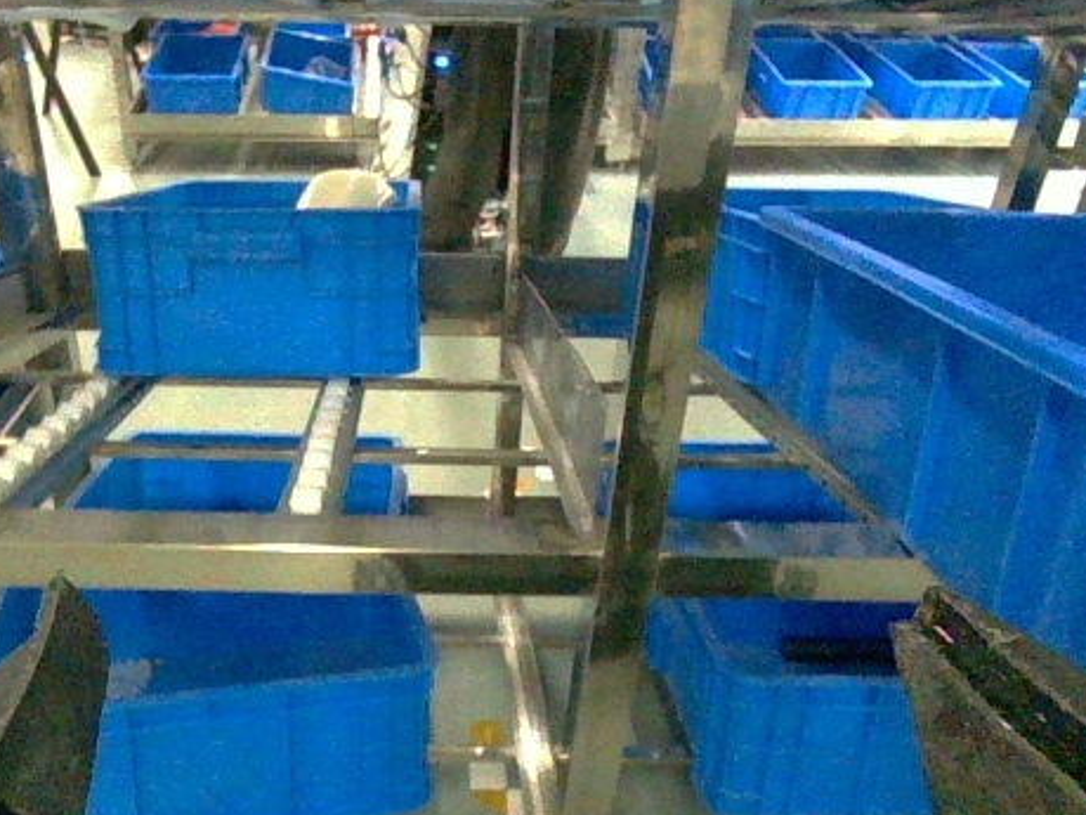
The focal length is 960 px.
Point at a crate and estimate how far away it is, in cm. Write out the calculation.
Pixel: (223, 282)
Edges: (95, 279), (416, 279)
Apparent span = 416 - 95 = 321 px
Actual span ~ 29.4 cm
Distance = focal length * actual span / apparent span = 960 * 29.4 / 321 = 87.9 cm
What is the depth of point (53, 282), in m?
1.247
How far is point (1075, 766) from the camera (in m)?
0.077
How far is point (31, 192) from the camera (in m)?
1.166
